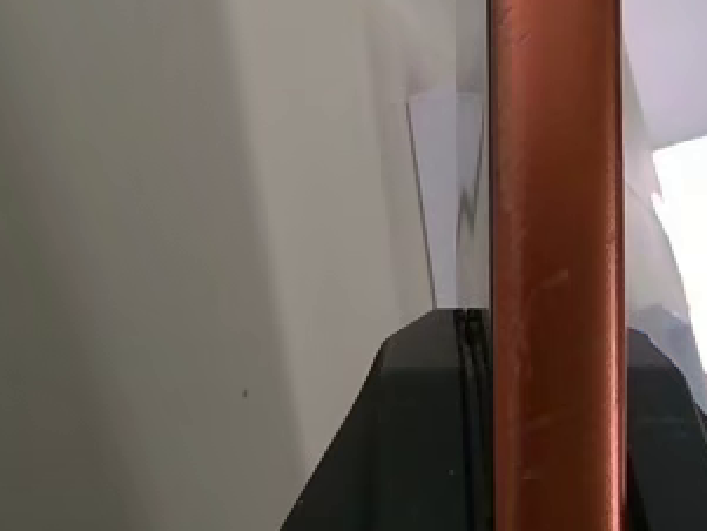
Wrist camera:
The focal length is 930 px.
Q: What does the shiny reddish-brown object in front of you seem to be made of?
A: Metal, or something with a metallic finish
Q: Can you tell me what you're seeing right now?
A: I see a shiny, coppery reddish-brown bar-like object very close up, with dark gripper parts behind it and a pale, plain surface in the background.
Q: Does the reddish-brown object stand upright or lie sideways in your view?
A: Upright in the view
Q: What's the camera depth reading for the spot located at (555, 41)? Report lengths in mm.
A: 65 millimeters
